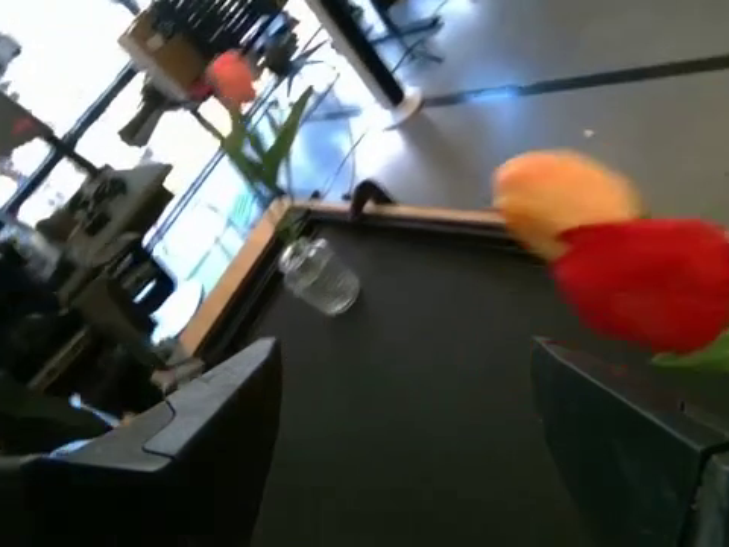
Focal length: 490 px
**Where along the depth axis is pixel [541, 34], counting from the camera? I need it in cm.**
Approximately 229.2 cm.

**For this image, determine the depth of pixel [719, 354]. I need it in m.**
Approximately 0.134 m.

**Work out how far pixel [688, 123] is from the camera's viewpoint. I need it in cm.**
Approximately 153.9 cm.

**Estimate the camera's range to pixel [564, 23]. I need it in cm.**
Approximately 223.3 cm.

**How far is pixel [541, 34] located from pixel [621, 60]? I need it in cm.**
Approximately 53.6 cm.

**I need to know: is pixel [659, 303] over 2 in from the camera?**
Yes.

